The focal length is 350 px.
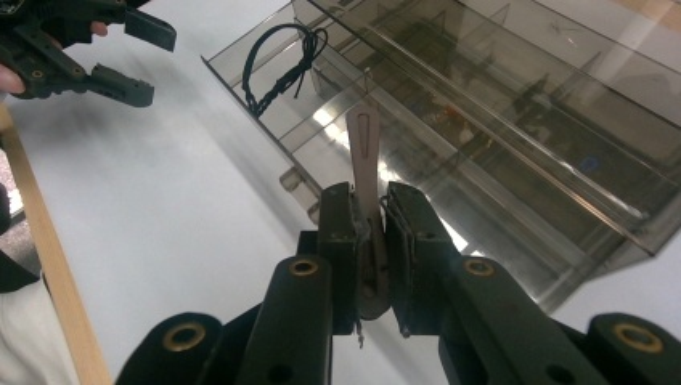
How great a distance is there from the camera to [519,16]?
25.7 cm

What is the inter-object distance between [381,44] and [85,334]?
0.28m

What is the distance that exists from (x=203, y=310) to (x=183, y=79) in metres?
0.23

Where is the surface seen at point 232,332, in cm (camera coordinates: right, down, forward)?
(-1.9, 2.5, 6.3)

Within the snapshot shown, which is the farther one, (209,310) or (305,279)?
(209,310)

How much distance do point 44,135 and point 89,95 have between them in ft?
0.18

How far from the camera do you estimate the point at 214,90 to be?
13.14 inches

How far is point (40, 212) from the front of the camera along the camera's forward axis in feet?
0.99

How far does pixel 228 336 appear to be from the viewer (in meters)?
0.06

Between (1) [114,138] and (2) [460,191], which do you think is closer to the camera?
(2) [460,191]

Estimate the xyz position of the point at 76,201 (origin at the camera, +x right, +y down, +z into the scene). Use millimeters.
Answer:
(-229, 8, 301)

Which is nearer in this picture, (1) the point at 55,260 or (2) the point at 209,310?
(2) the point at 209,310

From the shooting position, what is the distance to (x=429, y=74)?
0.17 meters

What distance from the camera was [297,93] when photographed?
1.034 ft

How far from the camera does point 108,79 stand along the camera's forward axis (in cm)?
24.9

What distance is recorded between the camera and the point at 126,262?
10.65 inches

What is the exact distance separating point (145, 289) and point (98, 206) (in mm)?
93
